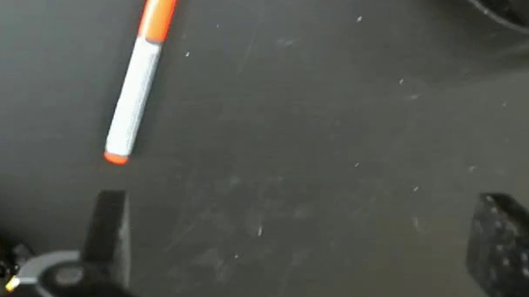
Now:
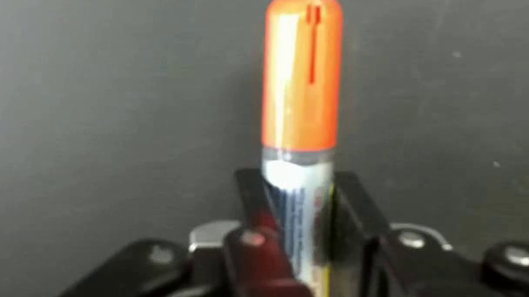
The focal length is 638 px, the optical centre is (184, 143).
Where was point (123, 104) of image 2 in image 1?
[83, 87]
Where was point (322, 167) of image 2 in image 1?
moved
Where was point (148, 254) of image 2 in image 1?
on the gripper
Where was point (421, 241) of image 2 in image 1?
on the gripper
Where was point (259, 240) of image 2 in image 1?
on the gripper
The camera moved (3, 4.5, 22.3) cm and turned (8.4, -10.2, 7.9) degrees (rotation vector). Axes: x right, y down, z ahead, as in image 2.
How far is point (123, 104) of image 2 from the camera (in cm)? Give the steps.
Match in image 1: (83, 87)
Lens distortion: small
With the camera's turn undone = (83, 87) rotated by (-8.4, 10.2, -7.9) degrees = (197, 187)
Disparity in y = 187 - 104 = 83 px
Pixels from centre = 187 - 143 = 44 px
Depth = (focal length * move down - pixels from centre * move ahead) / disparity = (638 * 4.5 - 44 * 22.3) / 83 = (2871 - 981.2) / 83 = 1889.8 / 83 = 22.8 cm
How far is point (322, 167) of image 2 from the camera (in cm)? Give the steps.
Match in image 1: it moved, so can't triangulate
Estimated depth ~ 15.8 cm
